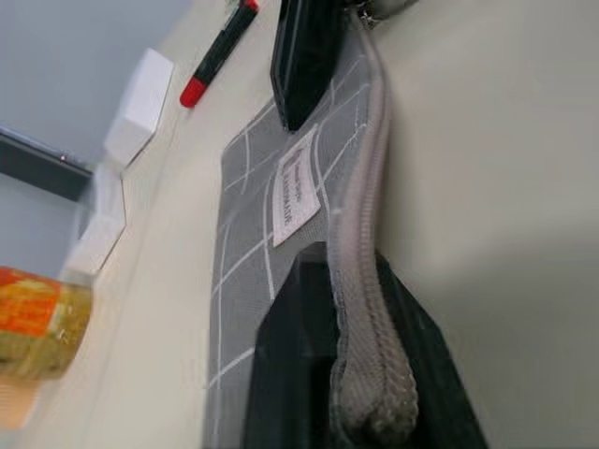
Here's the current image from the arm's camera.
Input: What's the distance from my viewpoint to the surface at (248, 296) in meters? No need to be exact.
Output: 0.13
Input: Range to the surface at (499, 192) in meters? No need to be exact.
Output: 0.09
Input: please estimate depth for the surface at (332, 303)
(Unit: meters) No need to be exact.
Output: 0.07
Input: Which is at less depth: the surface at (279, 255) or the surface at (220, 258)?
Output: surface at (279, 255)
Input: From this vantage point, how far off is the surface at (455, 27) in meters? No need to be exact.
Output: 0.13
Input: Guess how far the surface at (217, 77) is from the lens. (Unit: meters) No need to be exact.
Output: 0.37
